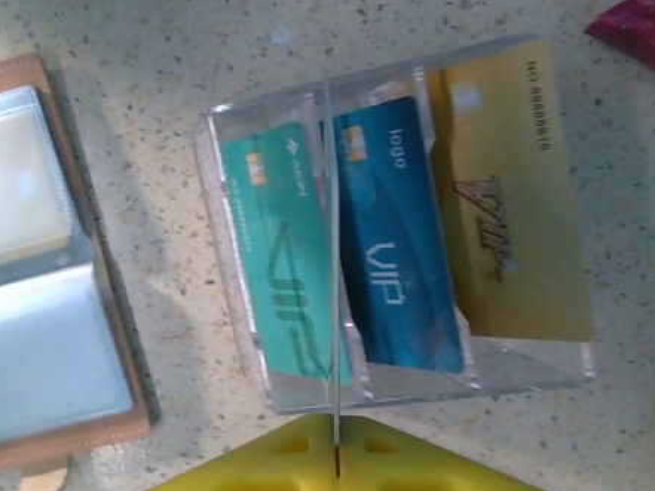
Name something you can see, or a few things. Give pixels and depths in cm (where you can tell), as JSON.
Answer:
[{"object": "clear box", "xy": [227, 165]}, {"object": "credit cards", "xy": [395, 241], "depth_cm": 18.4}]

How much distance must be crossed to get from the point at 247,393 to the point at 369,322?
0.073 meters

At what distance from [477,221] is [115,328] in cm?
14.9

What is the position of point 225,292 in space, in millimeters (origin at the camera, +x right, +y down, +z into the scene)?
(-41, 19, 235)

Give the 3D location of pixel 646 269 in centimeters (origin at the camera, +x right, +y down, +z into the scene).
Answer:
(12.5, 0.9, 22.6)

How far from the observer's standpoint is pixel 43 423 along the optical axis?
0.780ft

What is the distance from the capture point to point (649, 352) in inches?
9.07

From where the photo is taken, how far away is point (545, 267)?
0.552ft

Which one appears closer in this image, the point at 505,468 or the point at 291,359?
the point at 291,359

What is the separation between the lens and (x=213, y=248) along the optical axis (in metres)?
0.234

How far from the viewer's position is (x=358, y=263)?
195 mm

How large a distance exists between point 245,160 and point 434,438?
0.136 meters

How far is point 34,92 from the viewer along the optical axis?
0.221 meters

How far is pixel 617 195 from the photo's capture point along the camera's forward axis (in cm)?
22.3

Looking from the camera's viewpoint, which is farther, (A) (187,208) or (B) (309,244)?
(A) (187,208)

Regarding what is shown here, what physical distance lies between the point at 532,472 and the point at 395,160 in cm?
14.9

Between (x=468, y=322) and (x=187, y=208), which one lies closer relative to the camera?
(x=468, y=322)

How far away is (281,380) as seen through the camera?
0.776 feet
